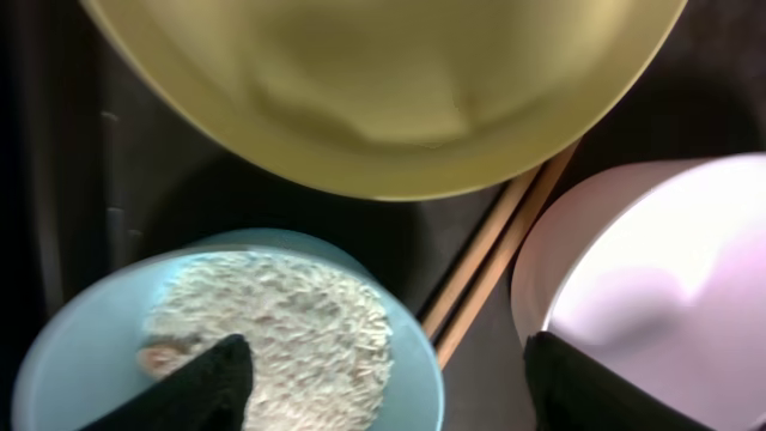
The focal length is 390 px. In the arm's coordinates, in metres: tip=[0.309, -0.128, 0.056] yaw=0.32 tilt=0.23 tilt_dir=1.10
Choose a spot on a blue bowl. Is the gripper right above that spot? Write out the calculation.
Blue bowl: at (80, 376)
Going straight down, the gripper lands at: (357, 254)
Offset right in the picture ≈ -0.085 m
Offset up in the picture ≈ -0.019 m
Picture right, in the arm's axes = (cos(yaw), sin(yaw)) = (cos(0.32), sin(0.32)) = (0.949, 0.315)
Picture up, in the arm's axes = (-sin(yaw), cos(yaw)) = (-0.315, 0.949)
Move = offset right × picture right + offset up × picture up = -0.085 × (0.949, 0.315) + (-0.019) × (-0.315, 0.949) = (-0.075, -0.045) m
Goal = tip + move = (0.309, -0.128) + (-0.075, -0.045) = (0.234, -0.173) m
Length of the move = √((-0.075)² + (-0.045)²) = 0.087 m
Lined up (within 0.02 m)? 0.087 ≥ 0.02, so no
